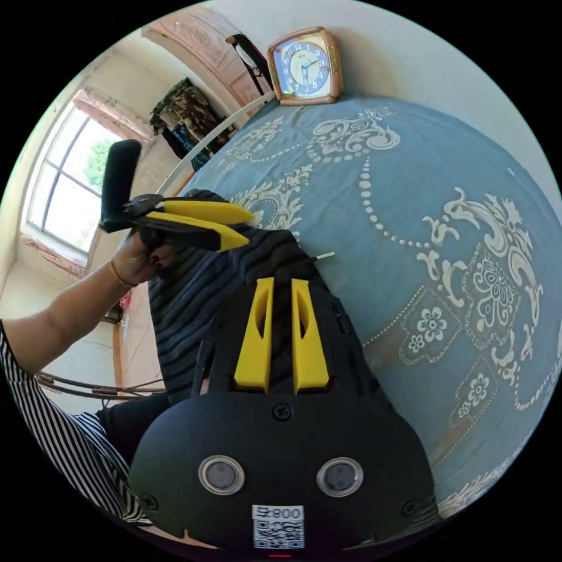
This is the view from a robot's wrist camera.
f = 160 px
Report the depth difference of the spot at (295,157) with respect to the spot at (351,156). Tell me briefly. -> By about 7.4 centimetres.
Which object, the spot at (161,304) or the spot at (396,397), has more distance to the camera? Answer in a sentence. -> The spot at (161,304), it's more distant.
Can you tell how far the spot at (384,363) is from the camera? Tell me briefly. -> Roughly 16.0 centimetres.
